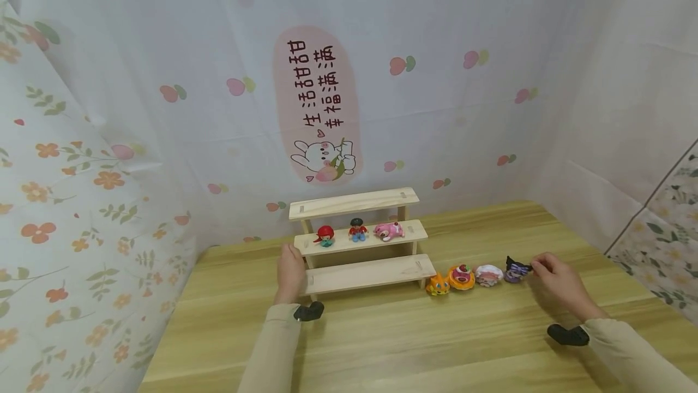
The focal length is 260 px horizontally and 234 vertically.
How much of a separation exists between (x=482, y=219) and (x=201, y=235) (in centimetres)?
77.7

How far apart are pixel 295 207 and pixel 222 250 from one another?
0.967ft

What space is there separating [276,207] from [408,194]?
13.34 inches

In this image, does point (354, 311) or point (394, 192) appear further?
point (394, 192)

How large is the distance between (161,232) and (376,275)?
1.638 ft

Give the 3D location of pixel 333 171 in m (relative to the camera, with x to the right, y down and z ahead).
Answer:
(-0.029, -0.069, 0.621)

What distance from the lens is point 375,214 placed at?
2.478 feet

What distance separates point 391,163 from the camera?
2.033ft

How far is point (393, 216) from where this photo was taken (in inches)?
30.01

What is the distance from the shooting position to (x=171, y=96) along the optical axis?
475 mm

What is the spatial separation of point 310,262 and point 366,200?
0.202 metres

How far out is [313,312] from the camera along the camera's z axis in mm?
479

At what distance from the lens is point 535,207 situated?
0.739 meters

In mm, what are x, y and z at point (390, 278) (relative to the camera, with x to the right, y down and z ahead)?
(95, 191, 542)

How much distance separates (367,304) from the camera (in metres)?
0.554

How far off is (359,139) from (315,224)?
0.327 m

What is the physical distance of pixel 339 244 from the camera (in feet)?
1.893

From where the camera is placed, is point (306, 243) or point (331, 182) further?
point (331, 182)

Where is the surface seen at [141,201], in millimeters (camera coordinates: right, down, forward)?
(-416, 9, 521)

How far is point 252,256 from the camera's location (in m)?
0.699
